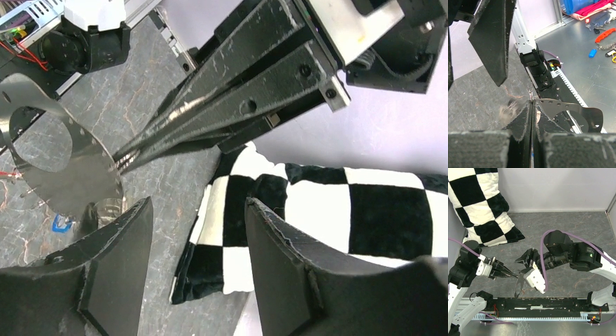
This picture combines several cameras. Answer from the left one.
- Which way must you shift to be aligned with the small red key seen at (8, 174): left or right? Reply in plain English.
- To bring the tool in line with the small red key seen at (8, 174), nudge it left.
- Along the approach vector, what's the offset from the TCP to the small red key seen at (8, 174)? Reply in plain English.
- The axial distance from the jaws to the small red key seen at (8, 174) is 7.2 inches.
